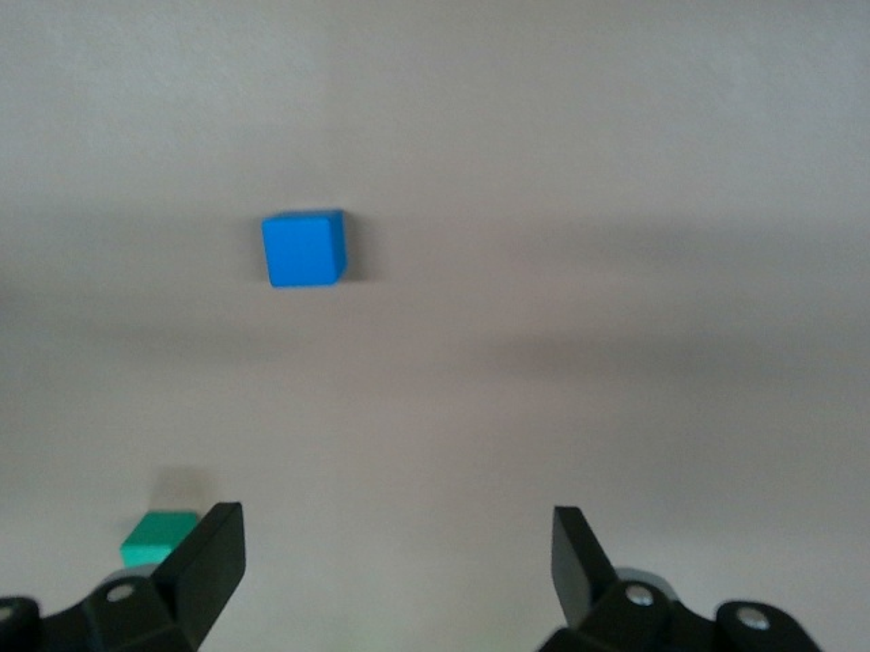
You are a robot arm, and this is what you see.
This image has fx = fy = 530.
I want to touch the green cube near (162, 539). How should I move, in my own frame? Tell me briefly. 9.6 inches to the left, 6.9 inches down and 12.1 inches forward, gripper frame.
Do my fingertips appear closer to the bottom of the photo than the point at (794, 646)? No.
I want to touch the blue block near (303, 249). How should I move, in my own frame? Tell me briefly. 3.2 inches to the left, 3.6 inches up and 8.7 inches forward, gripper frame.
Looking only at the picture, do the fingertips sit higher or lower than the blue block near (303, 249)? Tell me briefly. The fingertips are lower in the picture.
